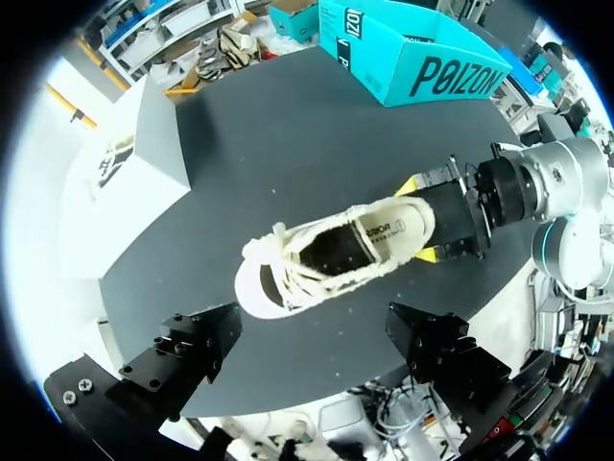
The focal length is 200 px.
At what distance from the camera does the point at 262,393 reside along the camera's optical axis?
24.2 centimetres

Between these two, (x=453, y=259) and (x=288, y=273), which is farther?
(x=453, y=259)

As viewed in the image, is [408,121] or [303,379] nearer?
[303,379]

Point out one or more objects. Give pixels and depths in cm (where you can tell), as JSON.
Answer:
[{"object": "teal shoebox", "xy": [413, 57]}, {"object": "sneaker", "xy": [330, 254], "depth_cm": 19.2}]

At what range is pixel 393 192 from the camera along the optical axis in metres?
0.277

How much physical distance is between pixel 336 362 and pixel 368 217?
0.204 m

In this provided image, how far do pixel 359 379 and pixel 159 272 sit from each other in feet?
1.214

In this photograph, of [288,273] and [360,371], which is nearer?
[288,273]

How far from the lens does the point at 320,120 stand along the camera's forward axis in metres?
0.302

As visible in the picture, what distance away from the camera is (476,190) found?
0.180m

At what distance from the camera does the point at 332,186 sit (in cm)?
28.3

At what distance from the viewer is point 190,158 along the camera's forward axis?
308 mm

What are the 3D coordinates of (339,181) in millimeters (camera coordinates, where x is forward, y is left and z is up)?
(284, -39, 79)

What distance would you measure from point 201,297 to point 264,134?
11.02 inches

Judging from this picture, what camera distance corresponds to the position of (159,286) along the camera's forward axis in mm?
275

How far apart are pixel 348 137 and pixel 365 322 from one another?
0.908 feet

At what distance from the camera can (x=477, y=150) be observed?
0.282 meters

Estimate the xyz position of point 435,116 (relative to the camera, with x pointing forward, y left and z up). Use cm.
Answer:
(29.6, -24.3, 23.6)
